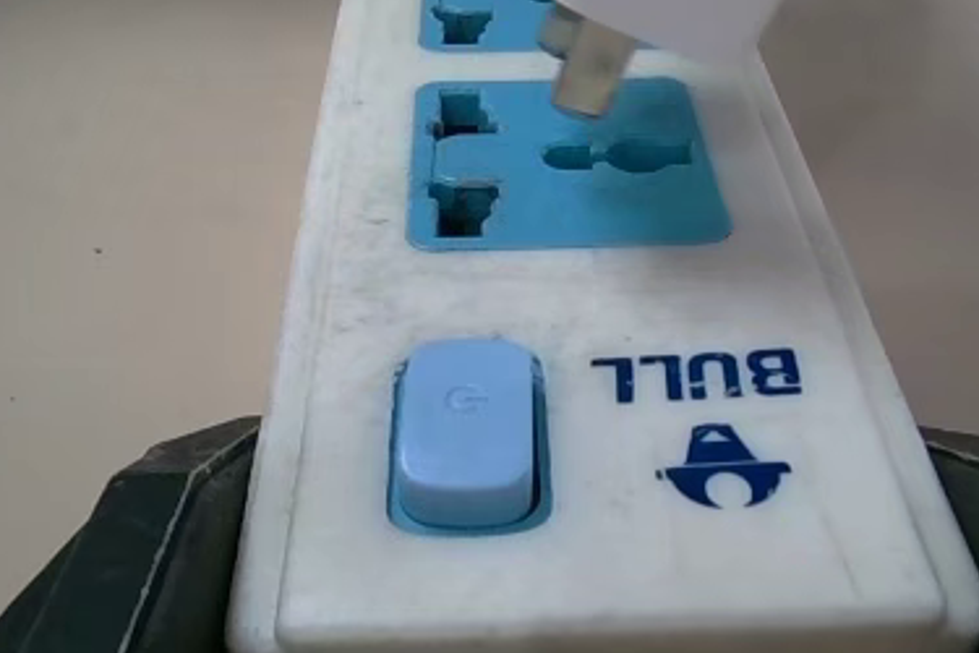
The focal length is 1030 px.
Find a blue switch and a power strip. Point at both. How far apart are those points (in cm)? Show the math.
Blue switch: at (466, 414), depth ≈ 7.8 cm
Power strip: at (599, 531), depth ≈ 7.5 cm
Gap in the image plane ≈ 1.3 cm
Depth gap = 7.8 - 7.5 = 0.3 cm
Straight-line distance = √(gap in the image plane² + depth gap²) = √(1.3² + 0.3²) = 1.3 cm
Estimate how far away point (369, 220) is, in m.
0.10
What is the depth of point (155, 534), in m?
0.07
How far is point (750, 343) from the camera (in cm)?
8.7
